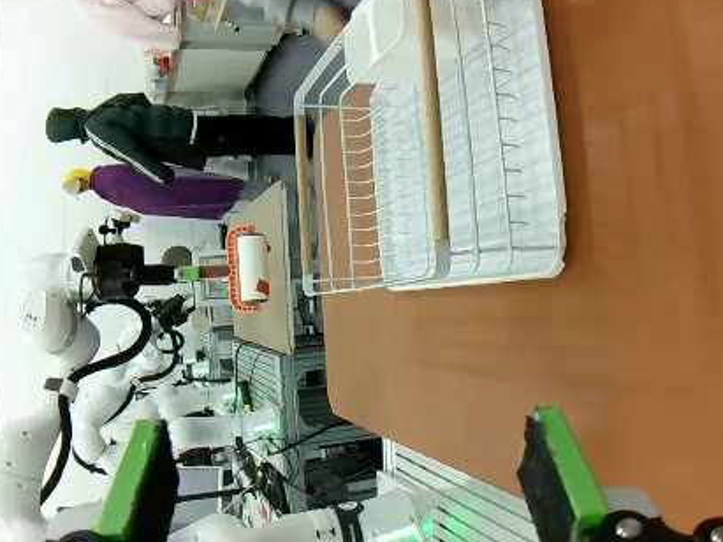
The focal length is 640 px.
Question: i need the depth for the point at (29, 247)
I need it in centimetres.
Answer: Roughly 325.6 cm

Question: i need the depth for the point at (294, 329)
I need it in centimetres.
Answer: Roughly 218.9 cm

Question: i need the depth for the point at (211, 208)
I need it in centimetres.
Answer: Roughly 282.9 cm

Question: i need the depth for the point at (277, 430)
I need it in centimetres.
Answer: Roughly 223.6 cm

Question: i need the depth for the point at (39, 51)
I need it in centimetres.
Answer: Roughly 336.1 cm

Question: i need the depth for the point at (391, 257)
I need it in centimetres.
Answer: Roughly 97.8 cm

